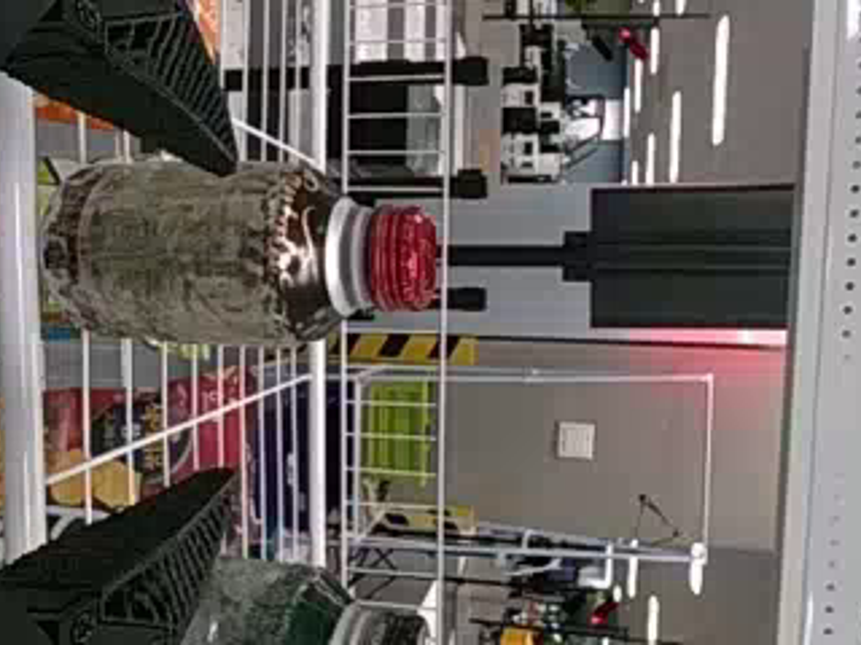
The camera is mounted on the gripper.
Would you mind estimating how wide the red-capped bottle is in centimetres?
Answer:
It measures about 5.9cm.
How big is the red-capped bottle along its longest side in centimetres?
Answer:
It's 13.4cm long.
What's the depth of the red-capped bottle in this frame in centimetres?
Answer:
18.5cm.
Estimate how far from the lens the red cap at pixel column 402, row 248 is. I need it in centimetres.
Answer:
Estimated at 19.6cm.
